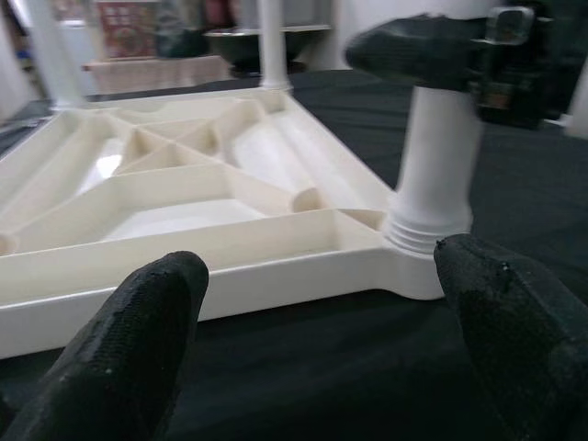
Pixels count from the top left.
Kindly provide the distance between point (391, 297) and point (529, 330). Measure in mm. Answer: 165 mm.
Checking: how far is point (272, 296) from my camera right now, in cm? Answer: 21.5 cm.
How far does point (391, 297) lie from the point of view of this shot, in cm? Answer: 22.7 cm.
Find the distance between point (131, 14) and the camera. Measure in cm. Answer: 115.7 cm.
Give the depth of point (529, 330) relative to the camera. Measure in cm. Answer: 6.5 cm.
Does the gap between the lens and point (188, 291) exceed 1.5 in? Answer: Yep.
